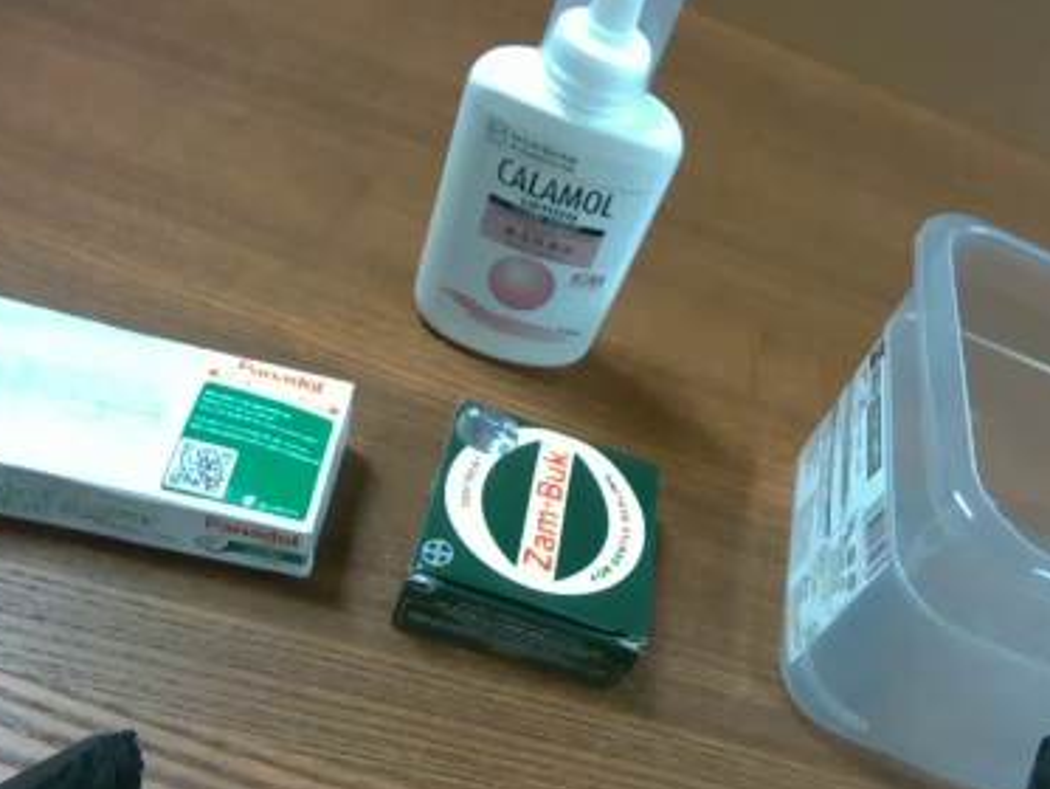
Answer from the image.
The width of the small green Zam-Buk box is 6.0 cm.
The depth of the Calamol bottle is 24.3 cm.
